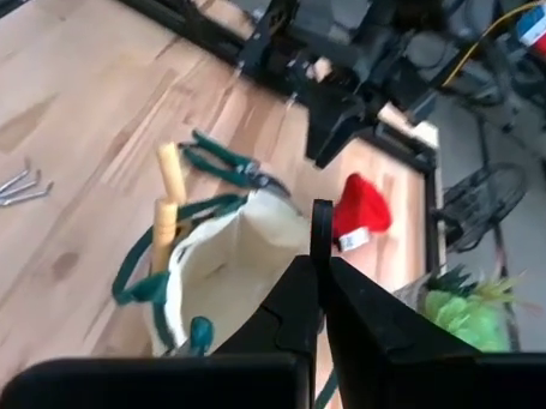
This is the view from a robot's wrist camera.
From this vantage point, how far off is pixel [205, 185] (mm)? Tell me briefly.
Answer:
Pixel [205, 185] has a depth from the camera of 538 mm.
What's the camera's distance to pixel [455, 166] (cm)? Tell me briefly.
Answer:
The camera sees pixel [455, 166] at a depth of 256.5 cm.
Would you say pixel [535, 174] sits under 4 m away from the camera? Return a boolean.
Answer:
true
